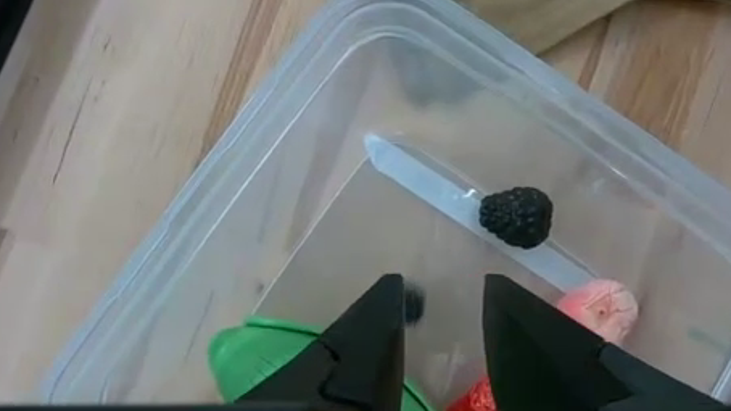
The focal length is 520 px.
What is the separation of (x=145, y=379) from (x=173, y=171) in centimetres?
8.3

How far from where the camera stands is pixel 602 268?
0.208 metres

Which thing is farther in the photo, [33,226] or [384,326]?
[33,226]

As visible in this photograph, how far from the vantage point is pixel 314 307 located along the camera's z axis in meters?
0.210

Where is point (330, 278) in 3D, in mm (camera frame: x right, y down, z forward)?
(-13, 29, 211)

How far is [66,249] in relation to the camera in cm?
21.7

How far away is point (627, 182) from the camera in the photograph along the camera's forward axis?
0.693 ft

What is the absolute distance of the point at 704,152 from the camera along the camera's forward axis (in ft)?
0.693

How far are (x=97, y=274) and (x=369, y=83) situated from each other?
0.441ft

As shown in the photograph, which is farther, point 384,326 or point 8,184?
point 8,184

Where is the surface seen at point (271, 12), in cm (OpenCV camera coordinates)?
(-3.9, -8.2, 22.4)

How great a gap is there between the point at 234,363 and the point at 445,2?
16.6 cm

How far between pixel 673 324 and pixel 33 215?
0.868 feet

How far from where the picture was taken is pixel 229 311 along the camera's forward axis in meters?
0.212

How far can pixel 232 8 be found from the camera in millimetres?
225

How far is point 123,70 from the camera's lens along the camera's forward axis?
0.735ft

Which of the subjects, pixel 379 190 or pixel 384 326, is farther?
pixel 379 190

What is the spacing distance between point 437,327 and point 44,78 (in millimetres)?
192

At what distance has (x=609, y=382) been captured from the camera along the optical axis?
6.0 centimetres

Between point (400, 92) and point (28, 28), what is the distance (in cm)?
15.8

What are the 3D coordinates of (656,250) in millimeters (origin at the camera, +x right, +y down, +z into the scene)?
(121, 19, 208)
